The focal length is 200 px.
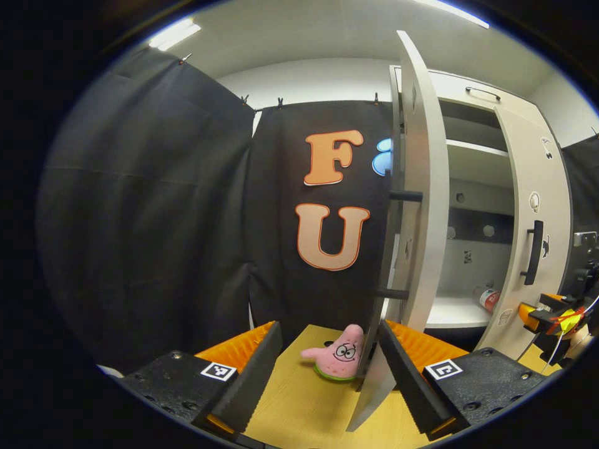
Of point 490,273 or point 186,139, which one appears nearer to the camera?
point 490,273

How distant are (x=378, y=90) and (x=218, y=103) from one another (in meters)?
0.868

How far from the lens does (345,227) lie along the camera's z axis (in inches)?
32.74

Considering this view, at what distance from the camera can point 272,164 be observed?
3.187 ft

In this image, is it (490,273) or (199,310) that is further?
(199,310)

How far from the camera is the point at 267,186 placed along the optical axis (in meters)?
0.957

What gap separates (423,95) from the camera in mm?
124

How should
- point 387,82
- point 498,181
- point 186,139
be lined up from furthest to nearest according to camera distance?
point 387,82, point 186,139, point 498,181

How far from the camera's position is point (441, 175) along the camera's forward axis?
0.396ft

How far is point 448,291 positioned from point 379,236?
1.271ft

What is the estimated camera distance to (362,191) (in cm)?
81.3

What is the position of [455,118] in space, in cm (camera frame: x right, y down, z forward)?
(44.1, -37.0, 37.1)

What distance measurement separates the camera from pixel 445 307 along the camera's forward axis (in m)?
0.391

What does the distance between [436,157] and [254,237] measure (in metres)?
0.864

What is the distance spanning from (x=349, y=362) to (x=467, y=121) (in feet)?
2.953

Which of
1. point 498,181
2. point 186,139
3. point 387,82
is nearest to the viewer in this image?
point 498,181

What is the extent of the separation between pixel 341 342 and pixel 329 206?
61.8 centimetres

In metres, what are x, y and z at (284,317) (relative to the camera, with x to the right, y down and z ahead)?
(-0.093, 0.546, 0.935)

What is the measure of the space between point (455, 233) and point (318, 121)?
34.52 inches

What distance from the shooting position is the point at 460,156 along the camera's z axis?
357mm

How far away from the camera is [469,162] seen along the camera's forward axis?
367 millimetres

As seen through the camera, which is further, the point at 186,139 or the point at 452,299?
the point at 186,139

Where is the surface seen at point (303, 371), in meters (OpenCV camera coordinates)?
(-0.014, 0.575, 0.515)
